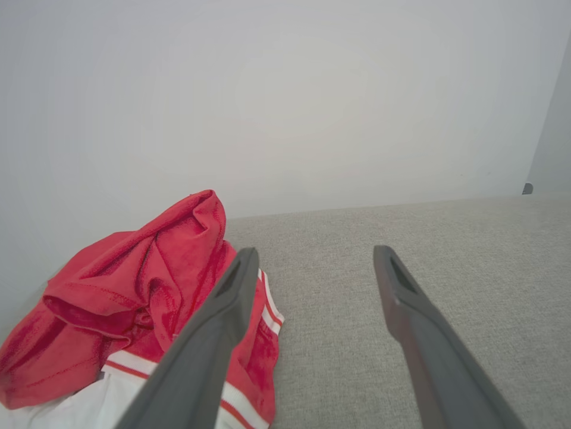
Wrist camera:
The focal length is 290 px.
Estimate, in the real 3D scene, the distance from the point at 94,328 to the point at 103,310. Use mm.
23

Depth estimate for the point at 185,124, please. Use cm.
61.1

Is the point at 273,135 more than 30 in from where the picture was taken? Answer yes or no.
no

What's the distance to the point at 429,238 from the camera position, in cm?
32.7

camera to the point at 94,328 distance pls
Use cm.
22.7

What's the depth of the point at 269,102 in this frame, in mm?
583

